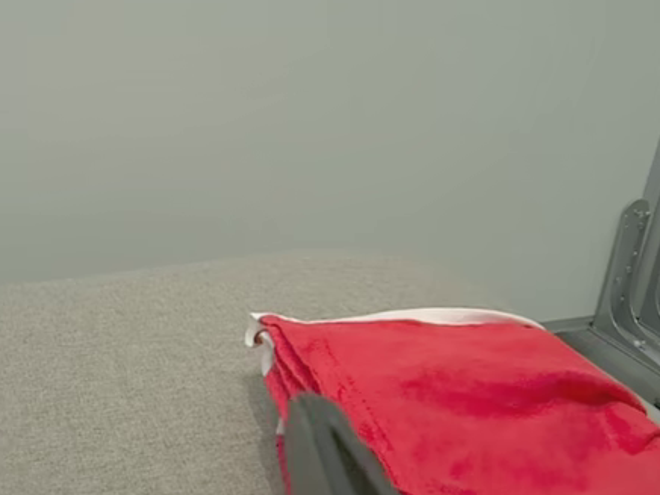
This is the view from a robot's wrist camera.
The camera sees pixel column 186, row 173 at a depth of 846 mm.
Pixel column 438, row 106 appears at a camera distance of 945 mm.
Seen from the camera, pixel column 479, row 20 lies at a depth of 925 mm.
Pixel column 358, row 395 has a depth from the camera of 275 mm.
